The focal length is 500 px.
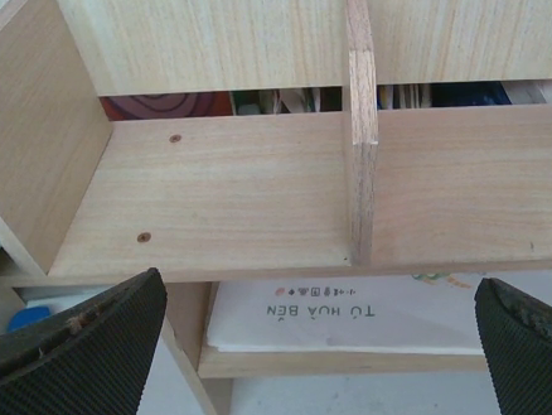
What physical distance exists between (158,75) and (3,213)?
0.141 metres

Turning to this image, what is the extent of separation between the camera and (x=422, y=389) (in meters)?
0.470

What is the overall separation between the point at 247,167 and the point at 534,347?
0.855ft

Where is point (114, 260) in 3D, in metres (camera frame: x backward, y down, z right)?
(-0.301, 0.031, -0.094)

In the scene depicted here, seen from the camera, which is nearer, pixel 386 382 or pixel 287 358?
pixel 287 358

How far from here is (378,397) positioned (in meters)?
0.470

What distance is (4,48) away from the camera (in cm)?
27.1

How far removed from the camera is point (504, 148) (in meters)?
0.330

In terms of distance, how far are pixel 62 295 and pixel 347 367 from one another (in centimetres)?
37.8

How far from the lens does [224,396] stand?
463 mm

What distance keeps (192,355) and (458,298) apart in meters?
0.207

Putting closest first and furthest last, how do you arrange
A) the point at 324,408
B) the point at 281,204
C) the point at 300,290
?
the point at 281,204 < the point at 300,290 < the point at 324,408

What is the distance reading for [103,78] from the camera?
1.177ft

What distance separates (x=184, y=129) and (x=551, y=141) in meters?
0.264

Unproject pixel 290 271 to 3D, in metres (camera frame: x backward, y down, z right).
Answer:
(-0.285, 0.037, 0.009)

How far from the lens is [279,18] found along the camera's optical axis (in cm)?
31.7

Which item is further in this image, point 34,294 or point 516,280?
point 34,294

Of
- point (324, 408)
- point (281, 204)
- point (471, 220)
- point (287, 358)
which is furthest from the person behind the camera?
point (324, 408)

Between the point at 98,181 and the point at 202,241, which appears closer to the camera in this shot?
the point at 202,241

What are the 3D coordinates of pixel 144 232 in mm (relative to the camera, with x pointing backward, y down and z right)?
(-314, 16, -80)

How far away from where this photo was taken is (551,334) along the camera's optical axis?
0.314ft

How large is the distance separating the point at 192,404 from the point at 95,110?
29.3 cm

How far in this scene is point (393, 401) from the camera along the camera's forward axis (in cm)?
46.6
